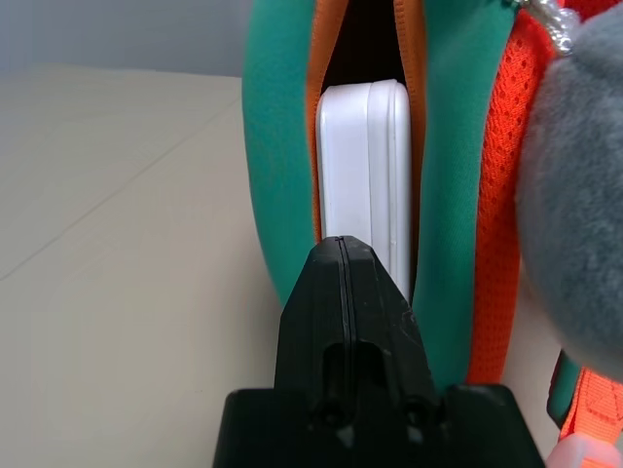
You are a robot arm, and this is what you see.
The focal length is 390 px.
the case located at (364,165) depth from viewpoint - 12.2 centimeters.
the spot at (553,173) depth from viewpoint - 8.3 centimeters.
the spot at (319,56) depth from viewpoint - 11.6 centimeters.
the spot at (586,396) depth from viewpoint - 13.4 centimeters.
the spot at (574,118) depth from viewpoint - 7.9 centimeters.
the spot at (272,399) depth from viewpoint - 6.4 centimeters.
